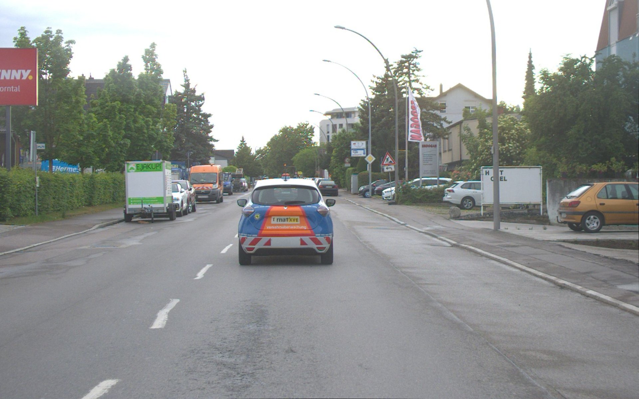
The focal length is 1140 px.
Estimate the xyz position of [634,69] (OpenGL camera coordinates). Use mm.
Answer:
(12360, 4865, -44506)

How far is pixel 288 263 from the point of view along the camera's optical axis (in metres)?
20.3

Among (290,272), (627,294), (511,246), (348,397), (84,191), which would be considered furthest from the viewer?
(84,191)

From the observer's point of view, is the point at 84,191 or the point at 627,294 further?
the point at 84,191

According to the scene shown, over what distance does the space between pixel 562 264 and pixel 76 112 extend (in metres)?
30.5

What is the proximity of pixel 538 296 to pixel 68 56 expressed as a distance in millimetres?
33608

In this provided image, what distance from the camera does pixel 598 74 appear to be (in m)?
46.7

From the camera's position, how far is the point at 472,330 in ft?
38.3

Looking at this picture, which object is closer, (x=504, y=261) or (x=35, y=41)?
(x=504, y=261)

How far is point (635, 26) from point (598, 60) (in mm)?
7961

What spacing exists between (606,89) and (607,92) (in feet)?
0.45

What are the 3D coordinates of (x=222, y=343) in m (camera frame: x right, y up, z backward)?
(-0.89, -1.38, -10.70)

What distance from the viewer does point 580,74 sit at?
149ft

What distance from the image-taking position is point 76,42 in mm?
46022

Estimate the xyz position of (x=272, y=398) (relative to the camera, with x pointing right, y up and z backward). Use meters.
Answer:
(-0.31, -1.41, -7.93)

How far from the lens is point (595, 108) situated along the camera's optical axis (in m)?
44.2

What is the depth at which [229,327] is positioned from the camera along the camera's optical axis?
473 inches

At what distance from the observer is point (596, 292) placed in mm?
15602

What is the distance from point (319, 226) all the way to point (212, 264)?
2329 millimetres

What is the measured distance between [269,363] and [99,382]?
56.9 inches

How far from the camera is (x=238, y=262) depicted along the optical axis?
21293 millimetres

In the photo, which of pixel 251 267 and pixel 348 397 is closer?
pixel 348 397

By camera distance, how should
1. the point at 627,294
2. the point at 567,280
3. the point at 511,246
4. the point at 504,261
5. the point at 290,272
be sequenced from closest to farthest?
the point at 627,294 < the point at 567,280 < the point at 290,272 < the point at 504,261 < the point at 511,246
